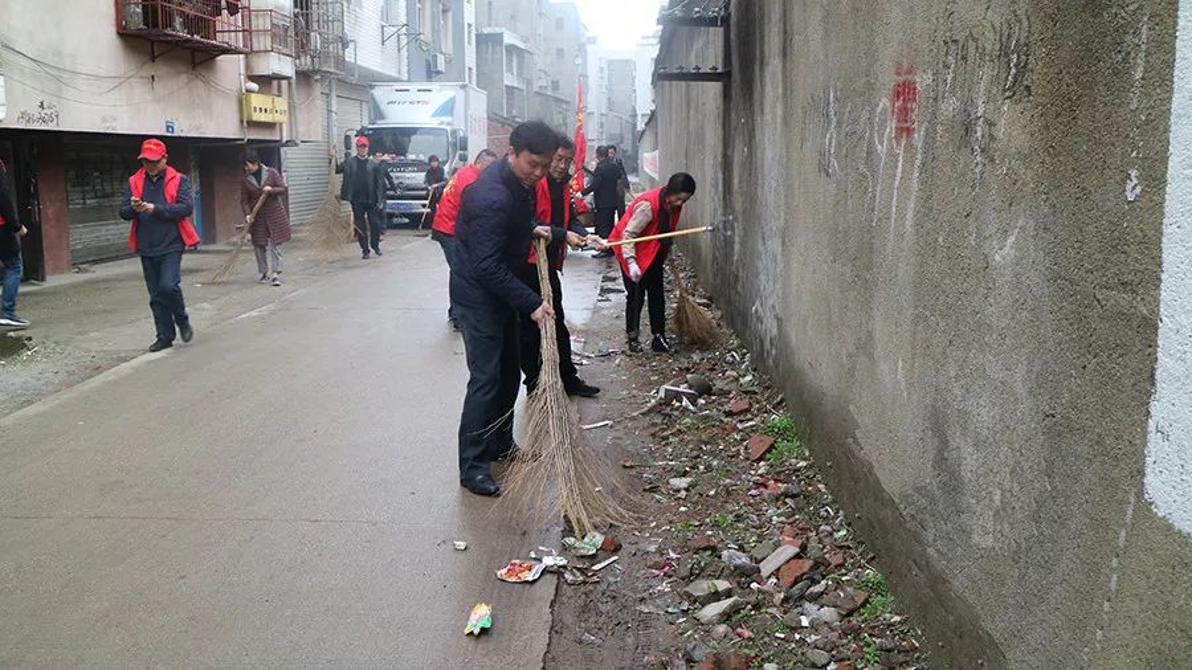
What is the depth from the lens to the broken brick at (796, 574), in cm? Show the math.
Opposite edges: (780, 587), (812, 560)
True size across the line of sight ~ 16.9 cm
Apparent size = sqrt((812 - 780)**2 + (587 - 560)**2) = 42 px
Focal length ~ 1020 px
Distance = focal length * true size / apparent size = 1020 * 16.9 / 42 = 410.4 cm
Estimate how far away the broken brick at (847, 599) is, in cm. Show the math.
Opposite edges: (823, 605), (863, 590)
True size across the line of sight ~ 16.4 cm
Apparent size = sqrt((863 - 823)**2 + (605 - 590)**2) = 43 px
Distance = focal length * true size / apparent size = 1020 * 16.4 / 43 = 389.0 cm
